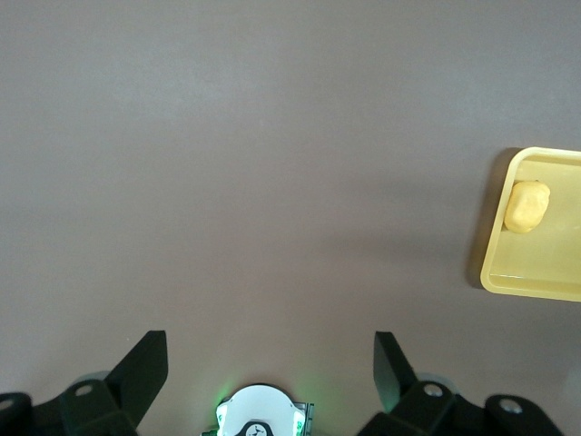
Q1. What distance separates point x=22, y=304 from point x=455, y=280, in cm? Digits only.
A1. 86.4

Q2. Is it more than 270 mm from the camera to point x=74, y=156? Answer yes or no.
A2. Yes

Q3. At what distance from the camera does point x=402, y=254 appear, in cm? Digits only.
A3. 65.0

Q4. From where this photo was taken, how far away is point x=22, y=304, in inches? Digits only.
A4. 28.2

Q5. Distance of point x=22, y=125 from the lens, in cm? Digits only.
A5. 62.0

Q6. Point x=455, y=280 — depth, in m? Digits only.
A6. 0.658

